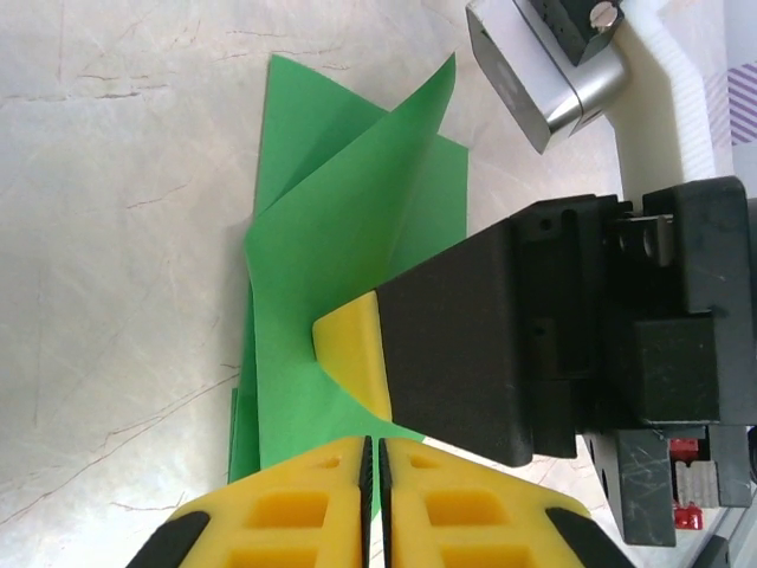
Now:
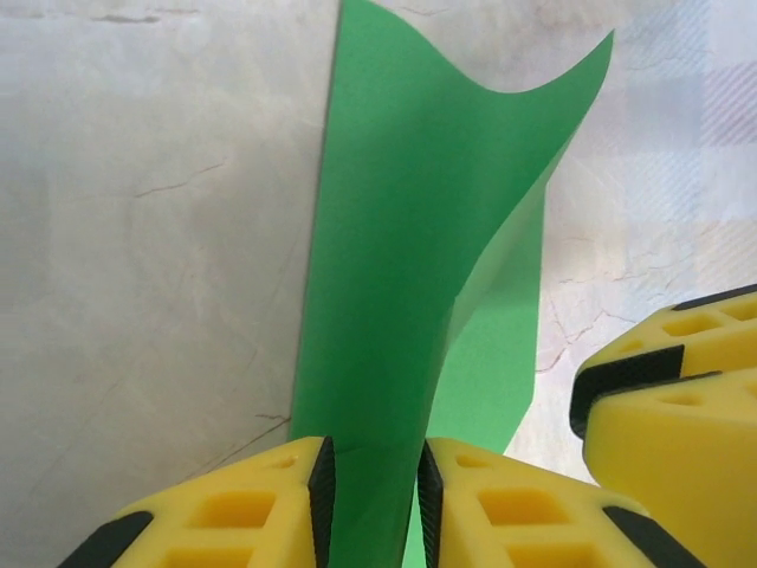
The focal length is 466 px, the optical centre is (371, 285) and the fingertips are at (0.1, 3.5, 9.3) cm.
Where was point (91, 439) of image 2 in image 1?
[101, 371]
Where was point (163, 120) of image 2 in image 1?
[144, 157]
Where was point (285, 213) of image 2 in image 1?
[235, 217]
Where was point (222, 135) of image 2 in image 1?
[187, 165]
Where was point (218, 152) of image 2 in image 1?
[184, 177]
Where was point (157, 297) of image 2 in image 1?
[144, 276]
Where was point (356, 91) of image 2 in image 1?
[286, 129]
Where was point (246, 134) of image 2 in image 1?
[204, 164]
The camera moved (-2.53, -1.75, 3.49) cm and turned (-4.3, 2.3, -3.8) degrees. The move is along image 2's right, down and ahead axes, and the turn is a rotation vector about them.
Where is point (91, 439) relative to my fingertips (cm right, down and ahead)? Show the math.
Same point in image 1: (101, 371)
Lens distortion: small
Corrected for the turn = (101, 371) rotated by (4.3, -2.3, 3.8) degrees = (74, 318)
Disparity in y = 318 - 439 = -121 px
Pixels from centre = 318 - 285 = 33 px
Depth = (focal length * move down - pixels from centre * move ahead) / disparity = (466 * (-1.75) - 33 * 3.49) / (-121) = (-815.5 - 115.17) / (-121) = -930.67 / (-121) = 7.7 cm
Right of the camera = (x - centre x) * depth / focal length = (91 - 371) * 7.7 / 466 = -4.6 cm
Down from the camera = (y - centre y) * depth / focal length = (439 - 285) * 7.7 / 466 = 2.5 cm
From the fingertips = (right, down, depth) - fingertips = (-4.6, 2.5, 7.7) - (0.1, 3.5, 9.3) = (-4.7, -1.0, -1.6) cm
Between the fingers? maybe
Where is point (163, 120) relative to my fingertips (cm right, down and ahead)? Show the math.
Same point in image 1: (144, 157)
Lens distortion: small
Corrected for the turn = (144, 157) rotated by (4.3, -2.3, 3.8) degrees = (125, 99)
Disparity in x = 125 - 163 = -38 px
Pixels from centre = 125 - 371 = -246 px
Depth = (focal length * move right - pixels from centre * move ahead) / disparity = (466 * (-2.53) - (-246) * 3.49) / (-38) = (-1178.98 - (-858.54)) / (-38) = -320.44 / (-38) = 8.4 cm
Right of the camera = (x - centre x) * depth / focal length = (163 - 371) * 8.4 / 466 = -3.7 cm
Down from the camera = (y - centre y) * depth / focal length = (120 - 285) * 8.4 / 466 = -3.0 cm
From the fingertips = (right, down, depth) - fingertips = (-3.7, -3.0, 8.4) - (0.1, 3.5, 9.3) = (-3.8, -6.5, -0.9) cm
Between the fingers? no
